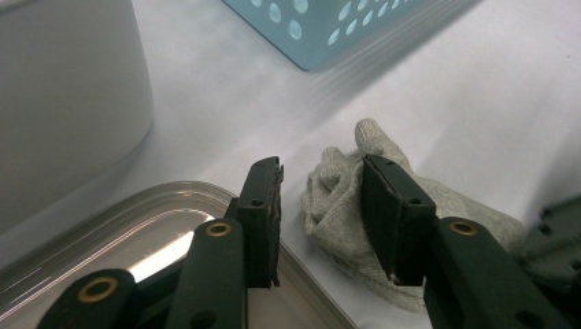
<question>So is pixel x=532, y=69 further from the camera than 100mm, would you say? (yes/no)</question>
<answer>yes</answer>
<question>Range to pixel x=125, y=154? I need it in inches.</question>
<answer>4.8in</answer>
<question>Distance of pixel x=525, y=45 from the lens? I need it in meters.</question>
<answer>0.224m</answer>
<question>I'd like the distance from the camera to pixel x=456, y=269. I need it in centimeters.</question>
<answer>5.6cm</answer>
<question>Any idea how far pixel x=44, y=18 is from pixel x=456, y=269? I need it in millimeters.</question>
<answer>96mm</answer>
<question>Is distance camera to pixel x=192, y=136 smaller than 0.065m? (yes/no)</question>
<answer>no</answer>
